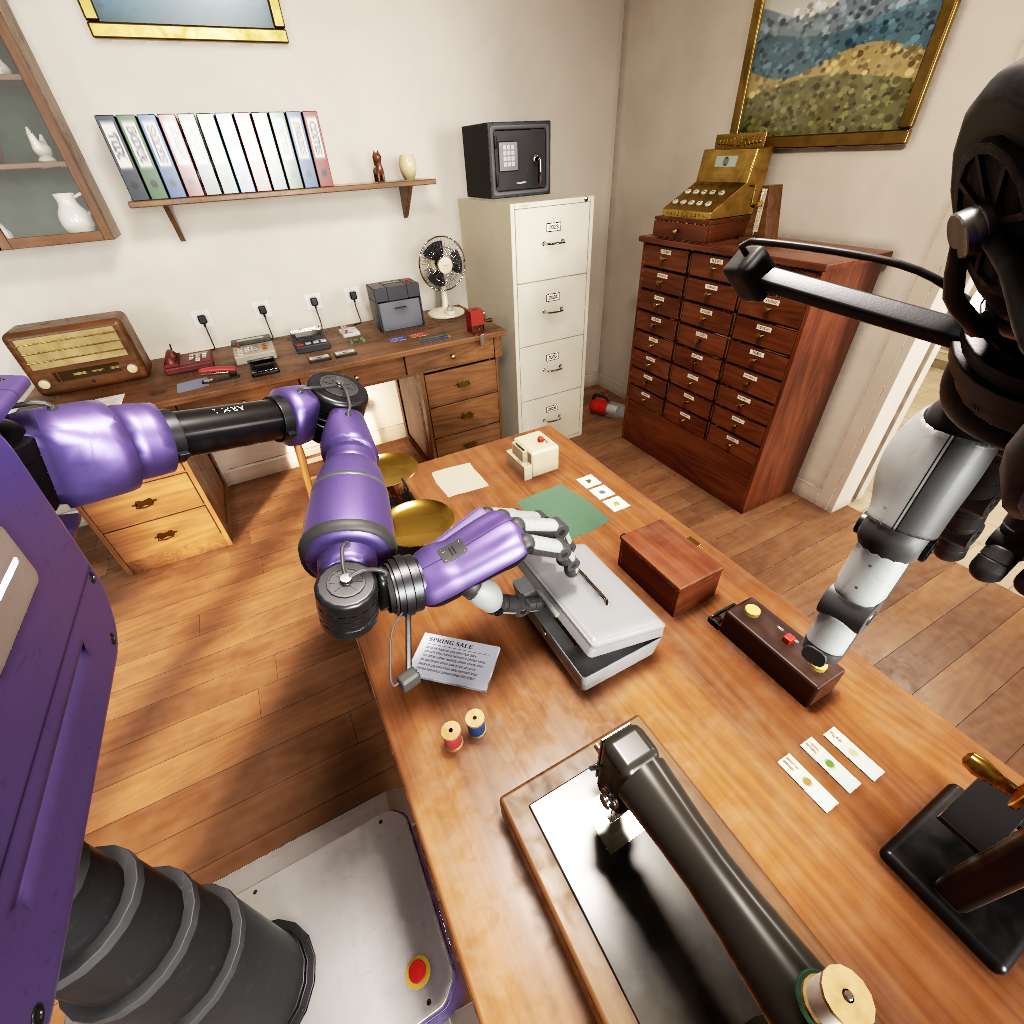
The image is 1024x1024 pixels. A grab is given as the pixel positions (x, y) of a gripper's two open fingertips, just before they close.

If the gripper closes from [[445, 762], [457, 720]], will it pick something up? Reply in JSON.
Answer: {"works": true}

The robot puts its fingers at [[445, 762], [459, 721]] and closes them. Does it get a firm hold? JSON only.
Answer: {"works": false, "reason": "blocked"}

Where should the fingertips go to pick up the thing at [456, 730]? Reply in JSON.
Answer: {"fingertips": [[436, 744], [469, 745]]}

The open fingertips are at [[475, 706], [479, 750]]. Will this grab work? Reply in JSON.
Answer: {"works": true}

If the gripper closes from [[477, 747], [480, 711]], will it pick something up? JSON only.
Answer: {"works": true}

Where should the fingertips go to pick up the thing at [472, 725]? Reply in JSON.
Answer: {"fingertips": [[462, 720], [491, 735]]}

